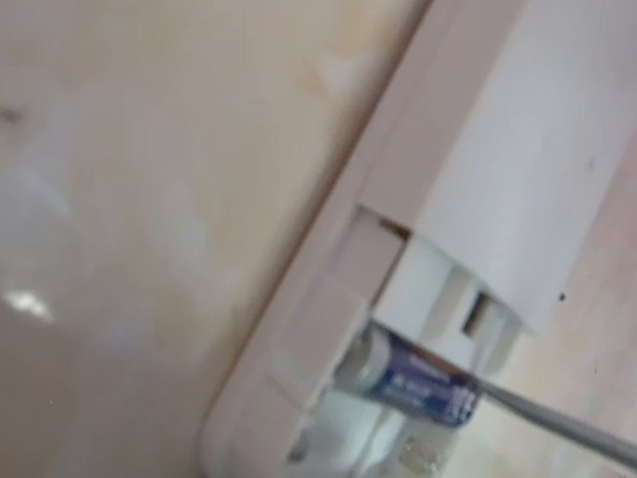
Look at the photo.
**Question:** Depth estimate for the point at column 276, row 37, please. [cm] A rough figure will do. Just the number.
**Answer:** 6

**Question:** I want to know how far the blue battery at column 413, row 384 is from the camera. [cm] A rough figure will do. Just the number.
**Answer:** 8

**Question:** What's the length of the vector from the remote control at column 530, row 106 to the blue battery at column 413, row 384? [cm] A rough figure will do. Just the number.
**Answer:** 4

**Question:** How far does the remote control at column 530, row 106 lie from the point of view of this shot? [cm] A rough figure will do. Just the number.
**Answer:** 8

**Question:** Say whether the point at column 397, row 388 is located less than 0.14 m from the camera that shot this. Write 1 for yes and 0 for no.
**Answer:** 1

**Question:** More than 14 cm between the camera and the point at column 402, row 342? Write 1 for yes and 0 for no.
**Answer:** 0

